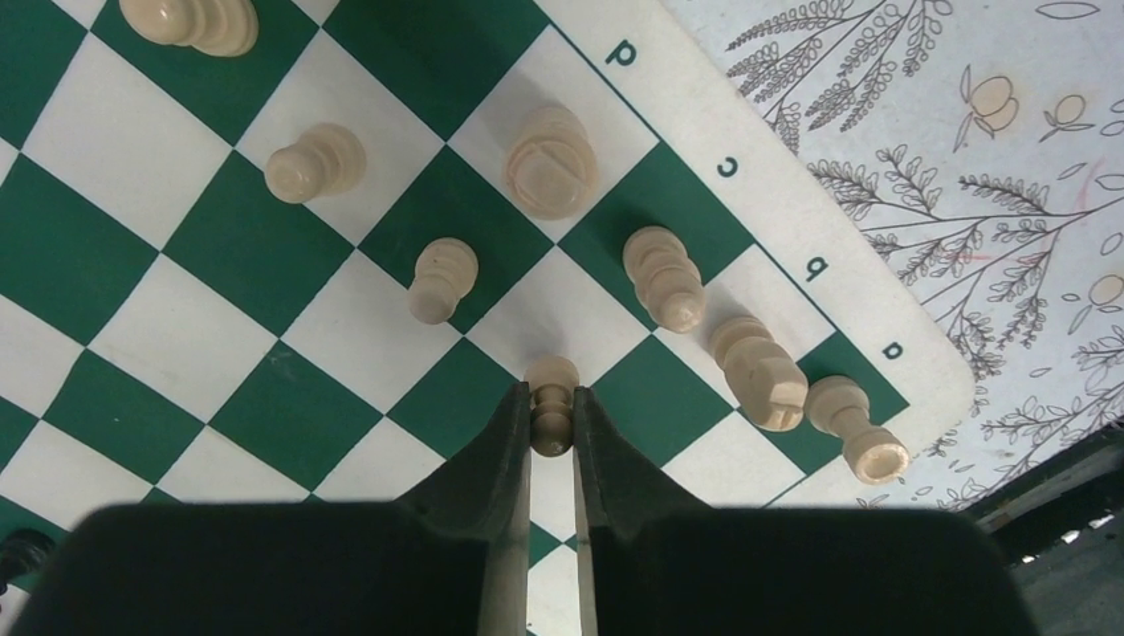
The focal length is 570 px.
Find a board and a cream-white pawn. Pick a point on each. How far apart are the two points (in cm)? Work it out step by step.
Board: at (228, 374), depth ≈ 16.4 cm
Cream-white pawn: at (876, 456), depth ≈ 14.5 cm
Offset in the image plane ≈ 17.8 cm
Depth offset = 16.4 - 14.5 = 1.9 cm
Total distance = √(offset in the image plane² + depth offset²) = √(17.8² + 1.9²) = 17.9 cm
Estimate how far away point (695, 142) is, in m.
0.14
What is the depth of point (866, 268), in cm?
15.3
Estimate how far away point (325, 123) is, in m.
0.14
